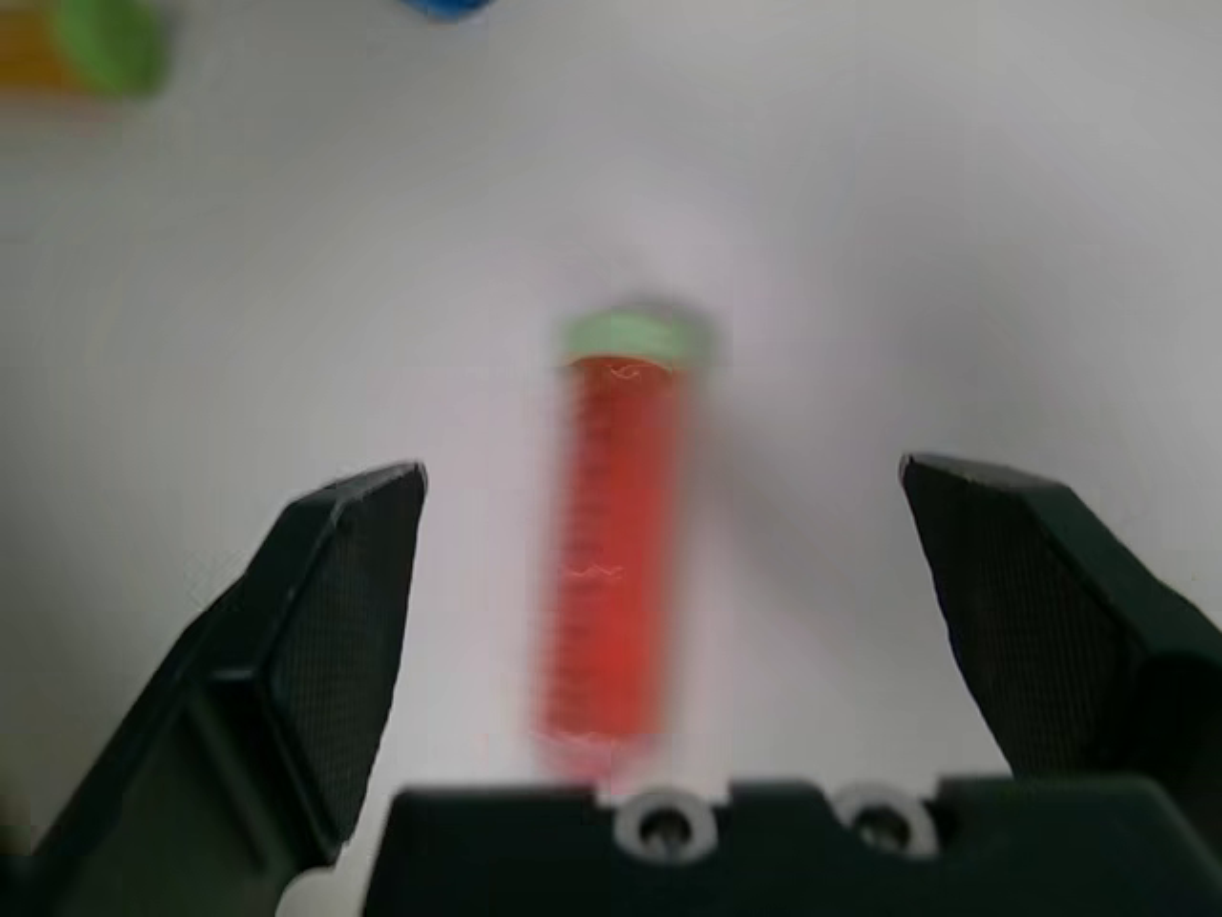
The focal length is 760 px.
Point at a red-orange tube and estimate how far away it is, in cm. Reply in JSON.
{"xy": [619, 541], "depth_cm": 17.7}
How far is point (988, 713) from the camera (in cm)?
8.1
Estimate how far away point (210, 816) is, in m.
0.06
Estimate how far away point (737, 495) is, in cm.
18.9
